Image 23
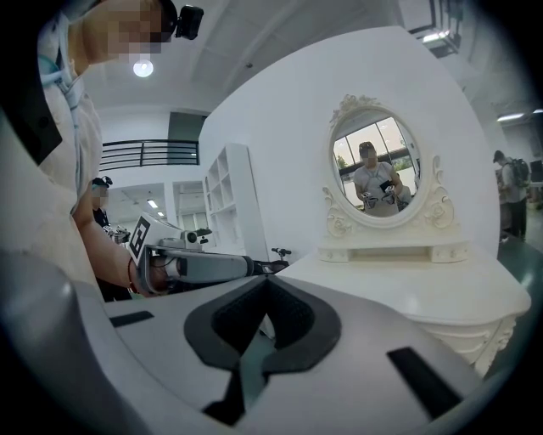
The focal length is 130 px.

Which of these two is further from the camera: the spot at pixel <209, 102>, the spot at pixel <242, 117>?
spot at pixel <209, 102>
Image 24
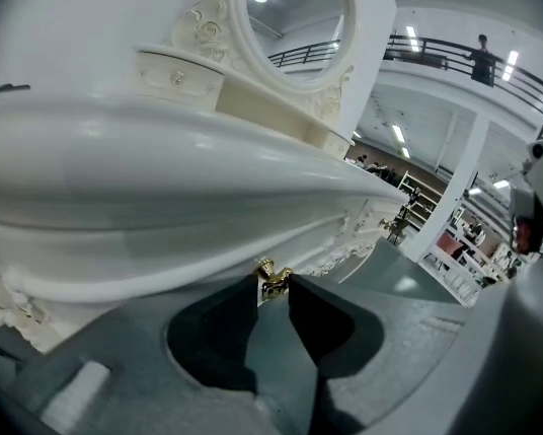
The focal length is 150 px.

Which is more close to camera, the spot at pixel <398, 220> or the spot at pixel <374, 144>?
spot at pixel <398, 220>
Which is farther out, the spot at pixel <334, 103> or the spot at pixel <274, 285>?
spot at pixel <334, 103>
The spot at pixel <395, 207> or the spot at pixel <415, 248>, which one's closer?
spot at pixel <395, 207>
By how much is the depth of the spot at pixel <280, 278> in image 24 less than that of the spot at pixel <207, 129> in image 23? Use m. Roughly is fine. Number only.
2.4
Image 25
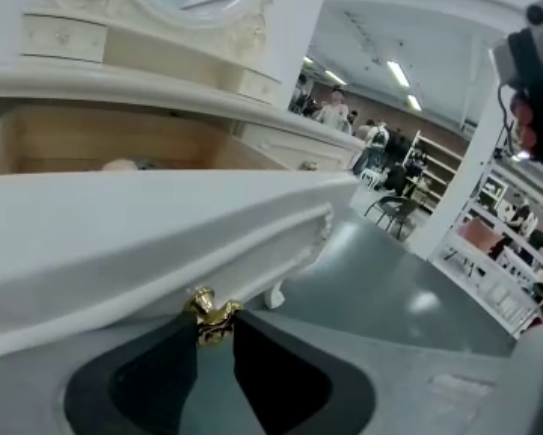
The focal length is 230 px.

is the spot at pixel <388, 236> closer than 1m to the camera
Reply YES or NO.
NO
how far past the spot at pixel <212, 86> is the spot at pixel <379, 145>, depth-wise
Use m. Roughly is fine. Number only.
4.5
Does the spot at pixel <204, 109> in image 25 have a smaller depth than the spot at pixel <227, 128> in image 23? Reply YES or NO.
YES
